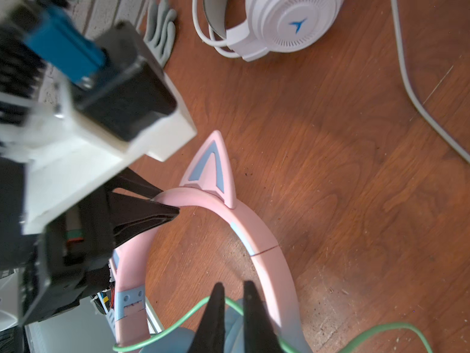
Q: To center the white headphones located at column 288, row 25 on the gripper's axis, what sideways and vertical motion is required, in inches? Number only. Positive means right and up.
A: 2.3, 4.9
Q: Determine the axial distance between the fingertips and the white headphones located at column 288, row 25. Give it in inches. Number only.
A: 7.4
